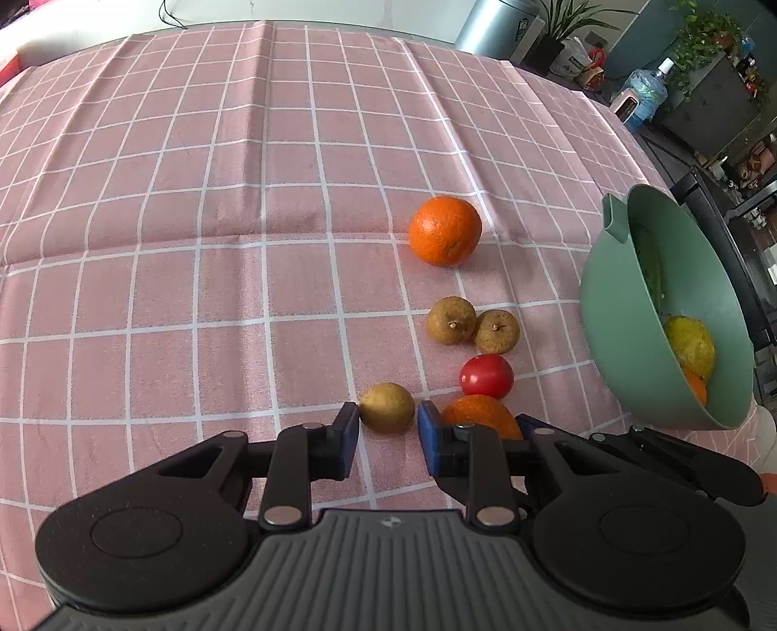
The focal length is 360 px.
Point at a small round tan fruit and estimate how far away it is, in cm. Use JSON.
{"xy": [387, 406], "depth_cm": 15.2}
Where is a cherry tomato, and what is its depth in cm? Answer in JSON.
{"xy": [487, 376], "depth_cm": 17.7}
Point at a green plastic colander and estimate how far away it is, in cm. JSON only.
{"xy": [646, 340], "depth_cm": 16.1}
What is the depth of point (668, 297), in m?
0.277
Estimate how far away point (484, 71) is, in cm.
37.6
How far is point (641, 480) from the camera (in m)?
0.061
